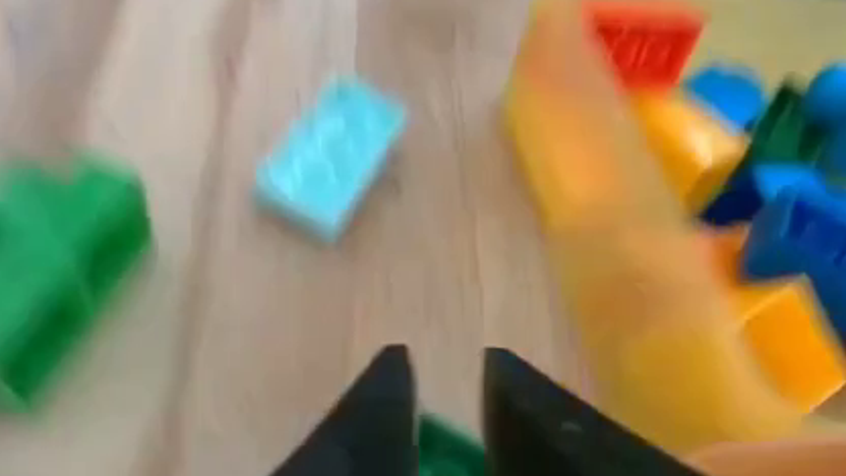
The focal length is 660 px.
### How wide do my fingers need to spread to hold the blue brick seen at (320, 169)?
3 cm.

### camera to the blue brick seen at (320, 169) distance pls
22 cm.

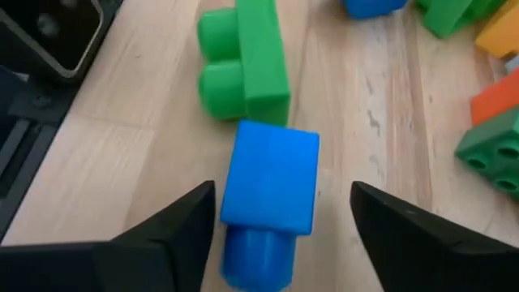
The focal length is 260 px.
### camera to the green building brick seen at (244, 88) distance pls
10 cm.

